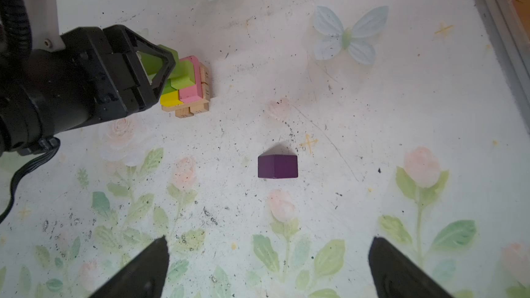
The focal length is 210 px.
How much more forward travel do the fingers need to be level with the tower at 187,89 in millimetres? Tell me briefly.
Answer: 228 millimeters more.
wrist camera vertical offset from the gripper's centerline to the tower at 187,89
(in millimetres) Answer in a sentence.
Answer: Move 5 millimeters up.
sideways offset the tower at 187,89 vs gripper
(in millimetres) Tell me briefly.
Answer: 113 millimeters left, approximately.
